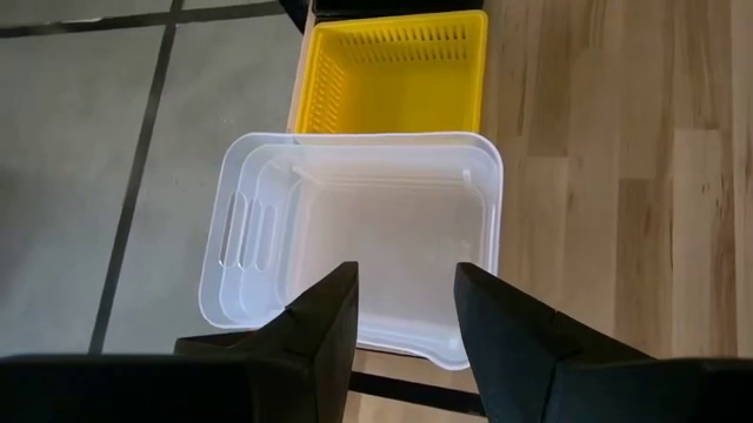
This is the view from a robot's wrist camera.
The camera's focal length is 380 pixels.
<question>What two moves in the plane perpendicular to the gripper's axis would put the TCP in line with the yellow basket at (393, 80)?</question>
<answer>right 0.003 m, up 0.052 m</answer>
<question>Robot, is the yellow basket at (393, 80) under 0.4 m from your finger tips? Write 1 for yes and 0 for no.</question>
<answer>1</answer>
